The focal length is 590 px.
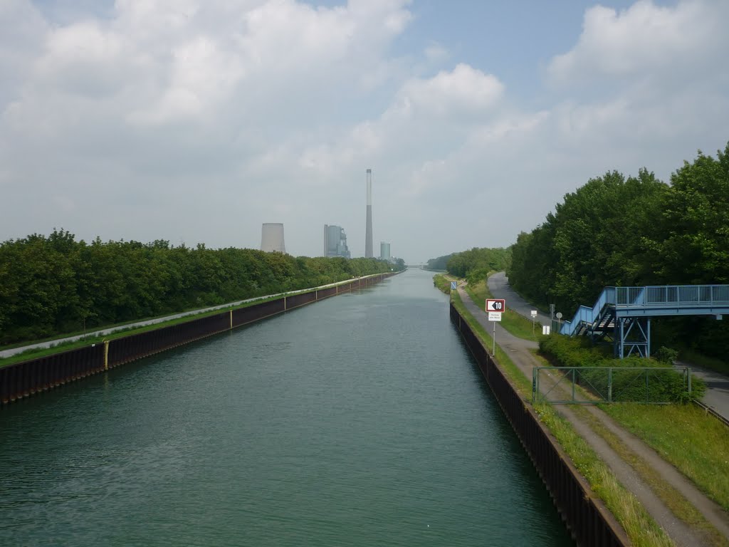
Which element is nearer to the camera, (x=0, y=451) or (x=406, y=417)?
(x=0, y=451)

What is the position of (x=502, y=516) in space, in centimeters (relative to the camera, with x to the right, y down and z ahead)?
(443, 783, 1894)

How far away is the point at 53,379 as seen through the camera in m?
35.6

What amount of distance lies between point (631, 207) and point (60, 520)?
159 feet

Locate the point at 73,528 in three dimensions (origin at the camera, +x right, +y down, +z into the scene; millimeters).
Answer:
(-8882, 7773, 17969)

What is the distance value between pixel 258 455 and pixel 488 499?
974 centimetres

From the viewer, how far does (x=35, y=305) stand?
4225cm

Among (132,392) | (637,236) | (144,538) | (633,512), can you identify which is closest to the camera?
(633,512)

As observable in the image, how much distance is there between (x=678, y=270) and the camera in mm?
37438

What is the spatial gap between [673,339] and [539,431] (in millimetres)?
20412

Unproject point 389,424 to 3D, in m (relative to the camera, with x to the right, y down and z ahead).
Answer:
(1.21, 7.39, 28.89)

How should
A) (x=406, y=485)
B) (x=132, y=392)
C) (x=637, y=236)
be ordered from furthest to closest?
(x=637, y=236)
(x=132, y=392)
(x=406, y=485)

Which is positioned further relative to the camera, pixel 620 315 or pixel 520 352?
pixel 520 352

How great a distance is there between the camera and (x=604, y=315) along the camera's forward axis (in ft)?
108

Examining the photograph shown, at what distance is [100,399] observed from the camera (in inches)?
1342

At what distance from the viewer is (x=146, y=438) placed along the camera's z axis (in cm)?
2681

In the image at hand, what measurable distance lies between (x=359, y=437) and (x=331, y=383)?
1157 cm

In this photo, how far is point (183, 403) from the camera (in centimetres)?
3350

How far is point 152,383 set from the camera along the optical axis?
128ft

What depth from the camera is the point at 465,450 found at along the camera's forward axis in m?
25.2

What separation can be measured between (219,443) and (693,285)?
25.0m

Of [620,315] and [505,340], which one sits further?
[505,340]

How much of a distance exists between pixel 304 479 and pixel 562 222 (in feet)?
184
